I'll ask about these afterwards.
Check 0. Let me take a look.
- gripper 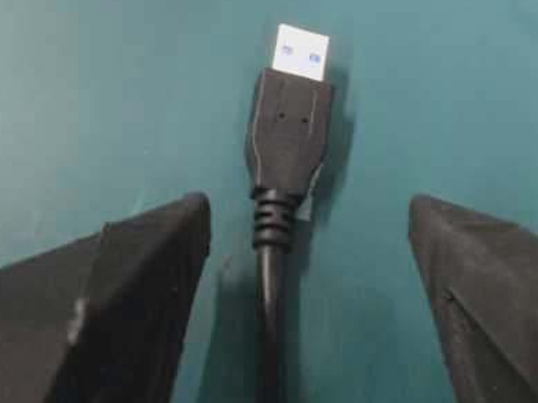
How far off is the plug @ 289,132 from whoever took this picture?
Roughly 17.9 centimetres from the viewpoint.
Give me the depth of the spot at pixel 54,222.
About 17.7 centimetres.
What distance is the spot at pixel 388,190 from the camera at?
I'd say 18.3 centimetres.
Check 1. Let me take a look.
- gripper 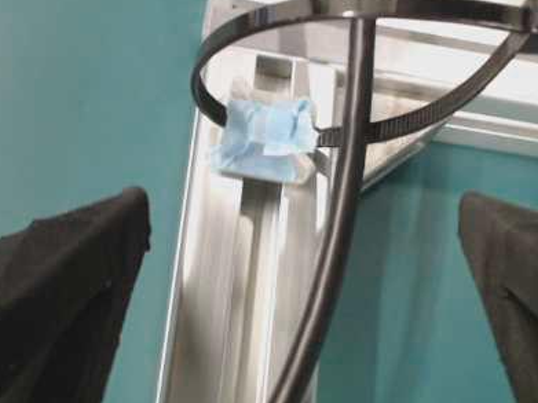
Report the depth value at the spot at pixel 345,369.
I'd say 19.7 centimetres.
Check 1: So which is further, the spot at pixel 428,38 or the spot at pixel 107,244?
It's the spot at pixel 428,38.
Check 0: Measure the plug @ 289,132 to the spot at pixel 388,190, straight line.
About 2.4 centimetres apart.
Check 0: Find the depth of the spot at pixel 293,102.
The camera is 18.3 centimetres from the spot at pixel 293,102.
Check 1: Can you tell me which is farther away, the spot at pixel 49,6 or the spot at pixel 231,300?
The spot at pixel 49,6 is the more distant one.
